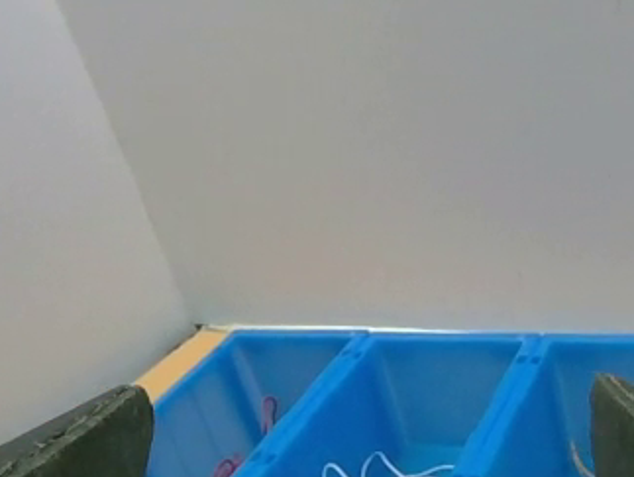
Find which of the point at (254, 238) and the point at (601, 264) lies farther from the camera.
The point at (254, 238).
what's the real distance the point at (254, 238) to the point at (175, 218)
0.128 m.
From the point at (91, 89), how far is the point at (421, 271)?
0.478 m.
Need the closer of the point at (421, 271) and the point at (175, 218) to the camera.
The point at (421, 271).
Between the point at (601, 264) and the point at (540, 161), how far is it?
0.114 m.
